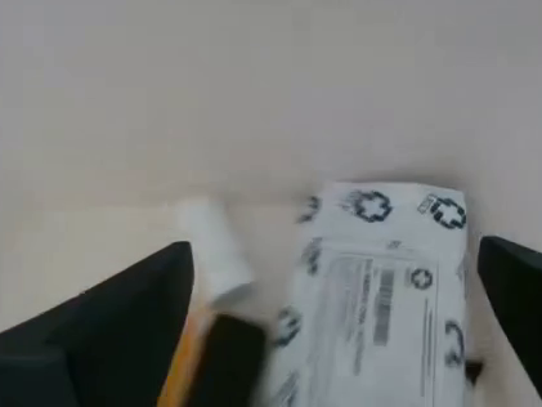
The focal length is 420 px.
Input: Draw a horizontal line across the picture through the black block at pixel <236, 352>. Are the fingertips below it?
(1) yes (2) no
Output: (2) no
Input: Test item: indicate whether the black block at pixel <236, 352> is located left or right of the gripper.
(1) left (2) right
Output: (1) left
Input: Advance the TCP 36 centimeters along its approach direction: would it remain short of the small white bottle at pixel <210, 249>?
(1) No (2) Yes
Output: (1) No
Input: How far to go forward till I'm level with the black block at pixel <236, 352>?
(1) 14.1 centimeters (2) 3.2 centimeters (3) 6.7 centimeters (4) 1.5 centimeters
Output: (1) 14.1 centimeters
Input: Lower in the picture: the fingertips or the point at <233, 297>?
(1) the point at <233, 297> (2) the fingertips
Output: (1) the point at <233, 297>
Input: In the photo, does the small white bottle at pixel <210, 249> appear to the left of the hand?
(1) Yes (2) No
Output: (1) Yes
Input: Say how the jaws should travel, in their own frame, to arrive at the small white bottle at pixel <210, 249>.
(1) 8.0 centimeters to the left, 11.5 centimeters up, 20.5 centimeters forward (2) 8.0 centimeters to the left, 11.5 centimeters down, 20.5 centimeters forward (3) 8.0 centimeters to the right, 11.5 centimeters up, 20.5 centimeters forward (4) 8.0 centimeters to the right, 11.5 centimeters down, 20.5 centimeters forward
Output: (2) 8.0 centimeters to the left, 11.5 centimeters down, 20.5 centimeters forward
